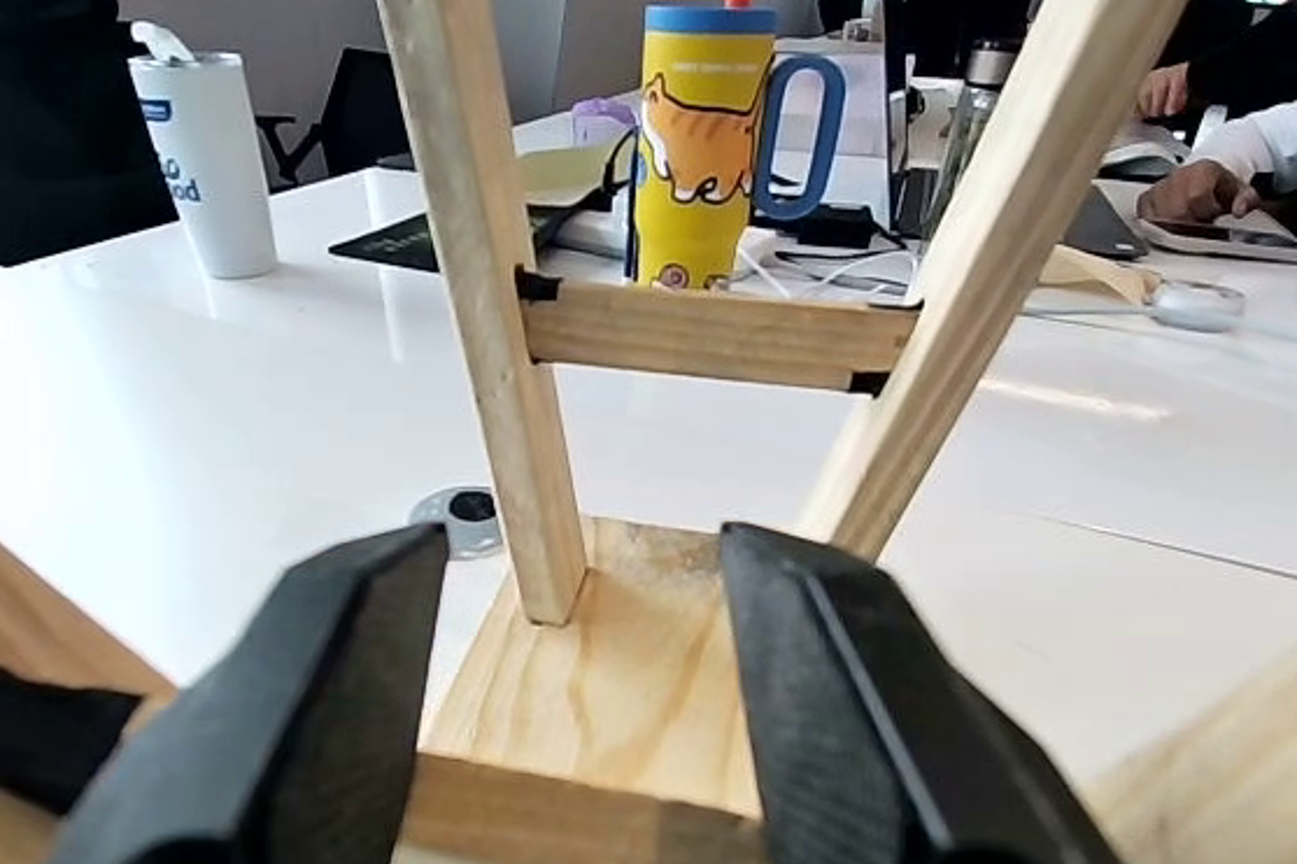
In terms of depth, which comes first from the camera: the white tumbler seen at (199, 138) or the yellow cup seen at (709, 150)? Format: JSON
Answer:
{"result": "yellow cup"}
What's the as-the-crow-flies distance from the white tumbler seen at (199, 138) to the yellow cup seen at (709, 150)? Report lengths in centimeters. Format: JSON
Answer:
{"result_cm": 41.7}
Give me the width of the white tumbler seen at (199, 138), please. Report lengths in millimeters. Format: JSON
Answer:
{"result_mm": 83}
